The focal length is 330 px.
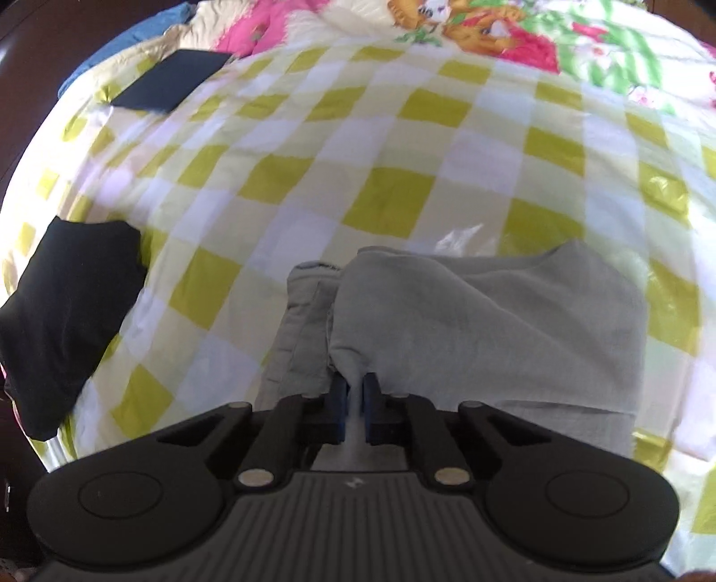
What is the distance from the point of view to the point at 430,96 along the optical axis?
26.3 cm

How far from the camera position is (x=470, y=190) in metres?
0.210

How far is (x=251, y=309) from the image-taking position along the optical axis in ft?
0.728

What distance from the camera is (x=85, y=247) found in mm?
270

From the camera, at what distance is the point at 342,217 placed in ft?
0.766

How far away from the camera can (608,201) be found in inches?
7.31

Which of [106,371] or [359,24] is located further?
[359,24]

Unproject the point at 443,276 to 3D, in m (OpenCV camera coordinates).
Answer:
(0.043, -0.010, 0.152)

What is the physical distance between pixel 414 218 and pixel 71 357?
1.091 feet

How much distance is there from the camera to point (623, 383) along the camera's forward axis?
0.124 meters

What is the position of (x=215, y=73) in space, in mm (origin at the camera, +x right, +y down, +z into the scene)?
(-263, -435, 494)

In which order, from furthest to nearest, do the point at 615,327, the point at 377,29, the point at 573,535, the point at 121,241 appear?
the point at 377,29
the point at 121,241
the point at 615,327
the point at 573,535

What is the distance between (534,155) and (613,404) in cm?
19.1

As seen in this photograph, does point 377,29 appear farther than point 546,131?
Yes

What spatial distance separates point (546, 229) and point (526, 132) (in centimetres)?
11.3

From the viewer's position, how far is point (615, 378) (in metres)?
0.126

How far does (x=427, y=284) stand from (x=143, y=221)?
1.044ft
